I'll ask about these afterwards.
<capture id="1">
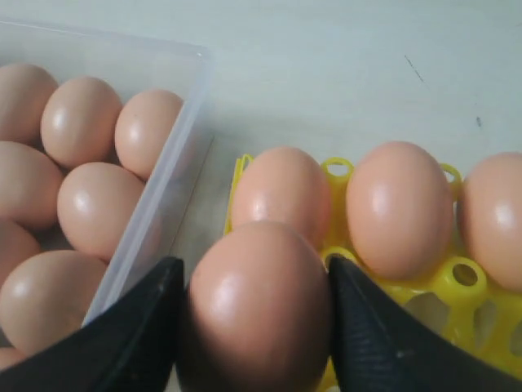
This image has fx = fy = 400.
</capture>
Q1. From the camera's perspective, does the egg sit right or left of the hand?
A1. right

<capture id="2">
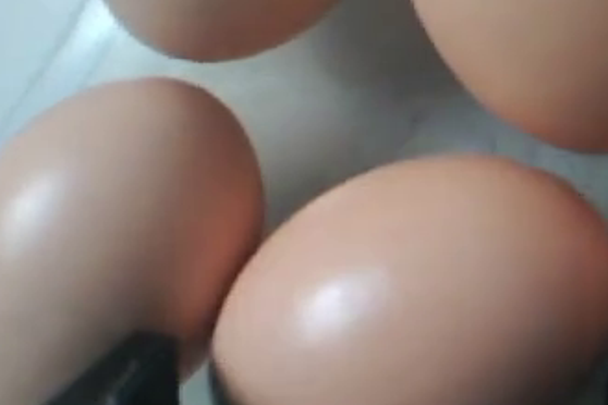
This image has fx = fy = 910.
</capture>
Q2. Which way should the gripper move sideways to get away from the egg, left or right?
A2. right

